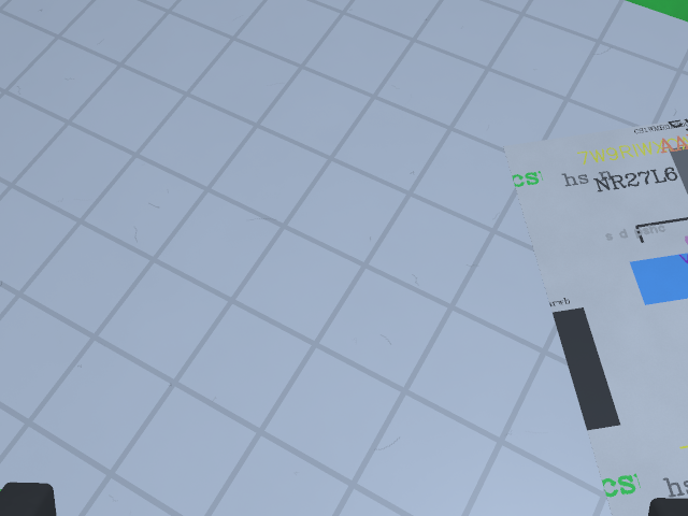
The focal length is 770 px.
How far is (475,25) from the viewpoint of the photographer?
22.05 inches

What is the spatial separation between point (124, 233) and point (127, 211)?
0.02 metres

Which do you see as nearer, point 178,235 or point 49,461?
point 49,461

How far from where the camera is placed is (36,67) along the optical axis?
0.56 meters

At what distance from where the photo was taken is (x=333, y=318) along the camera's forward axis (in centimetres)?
45.7

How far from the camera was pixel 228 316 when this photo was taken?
46.2 cm

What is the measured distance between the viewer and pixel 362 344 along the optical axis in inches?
17.65

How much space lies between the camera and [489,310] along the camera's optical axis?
454mm

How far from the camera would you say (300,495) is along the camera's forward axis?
41.0 cm

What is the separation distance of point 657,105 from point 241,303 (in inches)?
12.09

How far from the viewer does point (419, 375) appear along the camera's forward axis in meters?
0.44

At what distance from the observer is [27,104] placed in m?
0.55

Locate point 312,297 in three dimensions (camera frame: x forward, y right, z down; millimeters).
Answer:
(465, -19, 24)

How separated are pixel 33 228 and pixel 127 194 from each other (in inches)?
2.45

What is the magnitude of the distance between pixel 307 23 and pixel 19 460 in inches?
13.89

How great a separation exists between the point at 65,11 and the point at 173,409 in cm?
33.4

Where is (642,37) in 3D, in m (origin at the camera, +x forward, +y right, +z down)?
(0.546, 0.213, -0.158)

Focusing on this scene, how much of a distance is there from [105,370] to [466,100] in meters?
0.29

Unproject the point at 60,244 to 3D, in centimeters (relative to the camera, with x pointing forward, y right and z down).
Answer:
(49.3, -17.9, -0.8)
